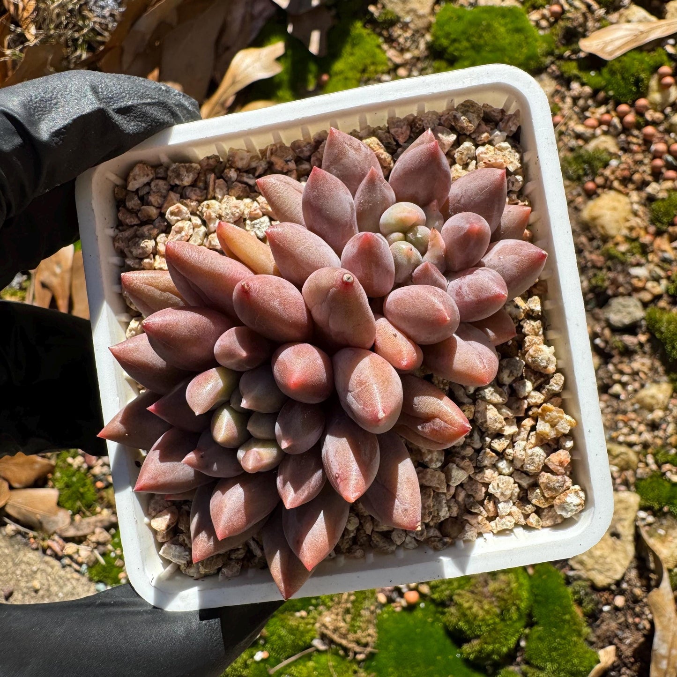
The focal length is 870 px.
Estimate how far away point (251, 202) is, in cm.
19.6
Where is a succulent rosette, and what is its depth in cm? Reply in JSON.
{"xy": [321, 348], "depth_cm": 16.3}
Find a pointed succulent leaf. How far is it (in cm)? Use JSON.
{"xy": [394, 487], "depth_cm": 16.5}
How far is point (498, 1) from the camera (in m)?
0.27
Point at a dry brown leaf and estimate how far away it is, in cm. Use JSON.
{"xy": [243, 76], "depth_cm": 26.7}
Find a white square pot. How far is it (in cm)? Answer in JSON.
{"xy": [555, 333], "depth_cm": 18.9}
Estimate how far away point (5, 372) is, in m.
0.23
